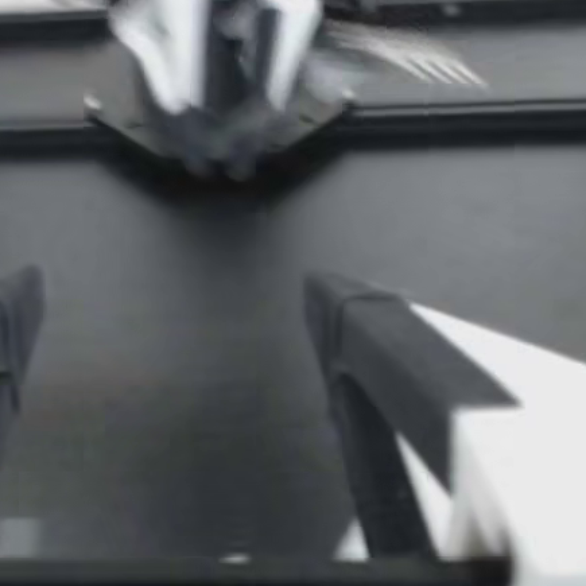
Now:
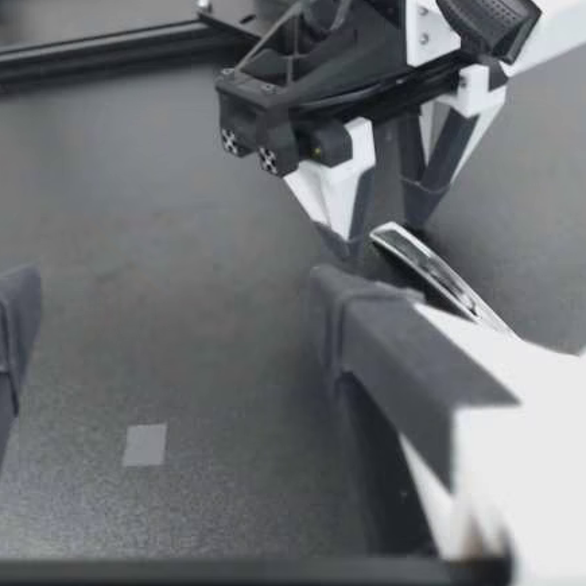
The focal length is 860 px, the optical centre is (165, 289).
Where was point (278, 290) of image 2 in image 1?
[140, 392]
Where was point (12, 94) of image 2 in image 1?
out of view
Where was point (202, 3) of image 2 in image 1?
[93, 104]
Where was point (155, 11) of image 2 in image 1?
[49, 100]
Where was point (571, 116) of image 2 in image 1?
[402, 252]
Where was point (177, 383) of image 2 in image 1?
[42, 475]
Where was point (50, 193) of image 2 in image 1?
out of view
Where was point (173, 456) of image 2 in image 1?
[33, 545]
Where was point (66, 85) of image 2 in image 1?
out of view
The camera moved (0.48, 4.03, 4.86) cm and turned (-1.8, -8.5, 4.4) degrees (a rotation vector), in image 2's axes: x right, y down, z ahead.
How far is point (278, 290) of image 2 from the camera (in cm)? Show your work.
Match in image 1: (140, 392)
Lens distortion: small
With the camera's turn undone = (140, 392) rotated by (1.8, 8.5, -4.4) degrees = (275, 362)
Parallax in y = 362 − 290 = 72 px
Pixels from centre = 362 − 289 = 73 px
Depth = (focal length × move down − pixels from centre × move ahead) / parallax = (860 × 4.03 − 73 × 4.86) / 72 = (3465.8 − 354.78) / 72 = 3111.02 / 72 = 43.2 cm
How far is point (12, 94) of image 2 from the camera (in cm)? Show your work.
Match in image 1: out of view, so can't triangulate
Estimated depth ≈ 63.4 cm
